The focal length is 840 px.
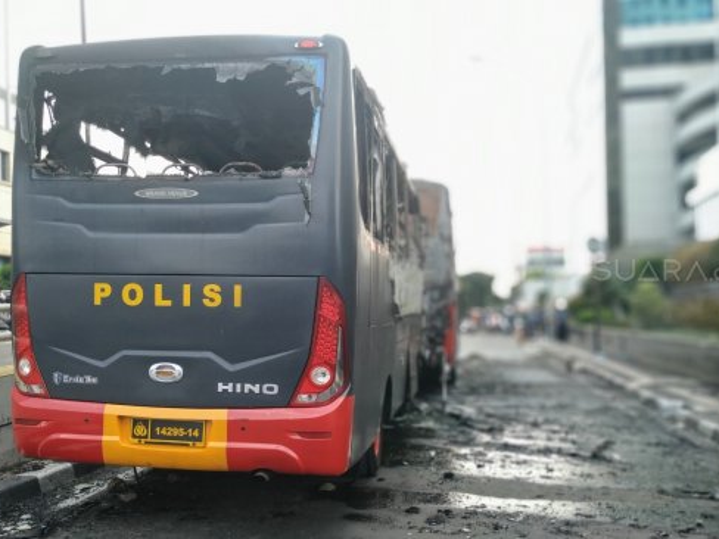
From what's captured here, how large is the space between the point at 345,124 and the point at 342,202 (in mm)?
493

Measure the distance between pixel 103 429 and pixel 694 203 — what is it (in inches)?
2067

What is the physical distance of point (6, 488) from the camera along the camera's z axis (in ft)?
17.9

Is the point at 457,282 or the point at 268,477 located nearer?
the point at 268,477

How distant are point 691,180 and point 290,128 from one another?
68267 millimetres

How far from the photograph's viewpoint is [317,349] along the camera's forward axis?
4.81 metres

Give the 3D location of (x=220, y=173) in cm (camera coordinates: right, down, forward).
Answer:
(-82, -57, 493)

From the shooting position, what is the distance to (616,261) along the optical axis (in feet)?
128

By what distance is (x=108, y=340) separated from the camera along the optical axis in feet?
16.1

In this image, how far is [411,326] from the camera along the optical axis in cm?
906

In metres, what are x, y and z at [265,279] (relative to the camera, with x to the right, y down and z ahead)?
(-0.54, 0.05, 4.82)

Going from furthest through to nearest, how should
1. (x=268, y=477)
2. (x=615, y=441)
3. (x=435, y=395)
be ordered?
(x=435, y=395) → (x=615, y=441) → (x=268, y=477)

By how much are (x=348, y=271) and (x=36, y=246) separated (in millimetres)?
1892

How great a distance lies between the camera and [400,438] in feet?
30.4

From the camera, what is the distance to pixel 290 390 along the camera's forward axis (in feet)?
15.7

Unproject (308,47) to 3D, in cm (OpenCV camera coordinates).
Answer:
(-30, -132, 503)

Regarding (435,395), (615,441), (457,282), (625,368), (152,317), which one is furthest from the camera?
(625,368)

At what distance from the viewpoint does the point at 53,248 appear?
4.98 m

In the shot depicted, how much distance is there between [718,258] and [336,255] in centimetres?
1779

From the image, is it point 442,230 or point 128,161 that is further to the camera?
point 442,230

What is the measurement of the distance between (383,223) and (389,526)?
2.24m

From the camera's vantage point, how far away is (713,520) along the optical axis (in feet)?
19.8

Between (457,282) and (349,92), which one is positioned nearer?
(349,92)
